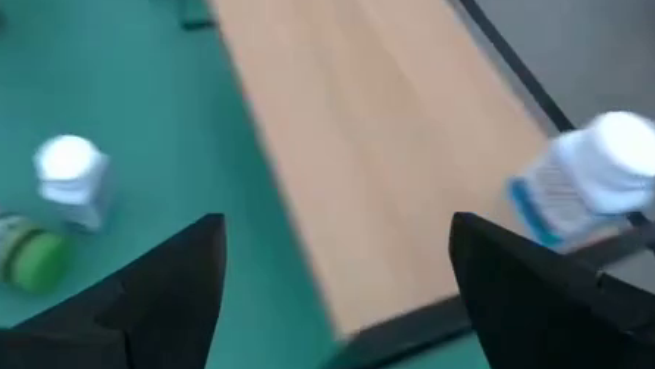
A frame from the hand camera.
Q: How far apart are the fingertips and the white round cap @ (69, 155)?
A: roughly 29.4 centimetres
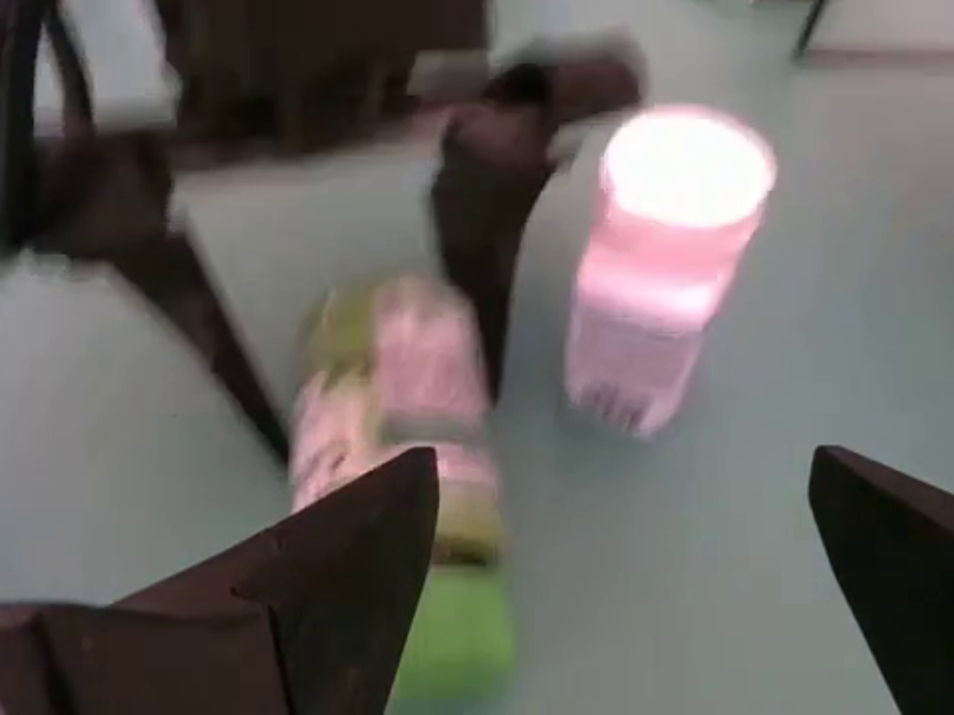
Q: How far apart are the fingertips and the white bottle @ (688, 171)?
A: roughly 7.5 centimetres
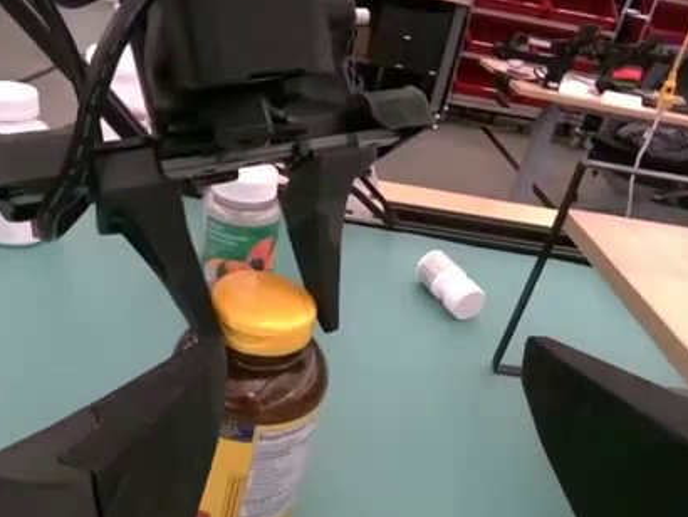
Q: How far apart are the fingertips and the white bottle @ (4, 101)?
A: roughly 43.3 centimetres
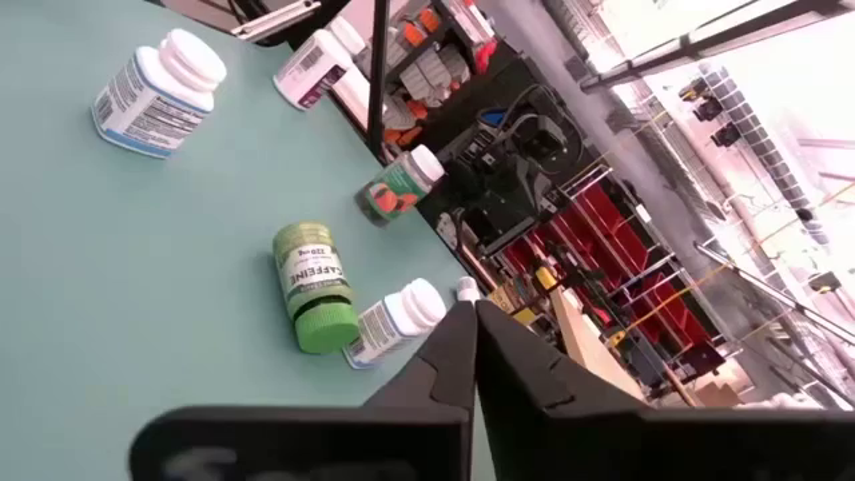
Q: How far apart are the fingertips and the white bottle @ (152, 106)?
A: roughly 27.6 centimetres
